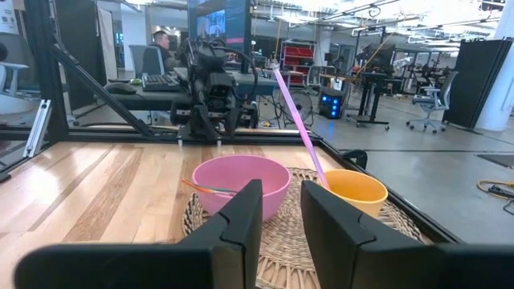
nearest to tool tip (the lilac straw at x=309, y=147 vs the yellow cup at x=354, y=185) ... lilac straw
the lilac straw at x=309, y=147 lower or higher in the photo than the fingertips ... higher
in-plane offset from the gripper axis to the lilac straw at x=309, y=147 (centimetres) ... 4.7 right; 5.1 down
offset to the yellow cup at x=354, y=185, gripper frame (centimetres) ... 11.8 right; 11.8 down; 21.1 forward
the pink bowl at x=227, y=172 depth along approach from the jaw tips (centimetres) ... 32.0
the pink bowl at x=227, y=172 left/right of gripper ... left
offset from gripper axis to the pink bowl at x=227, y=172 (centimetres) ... 6.5 left; 15.2 down
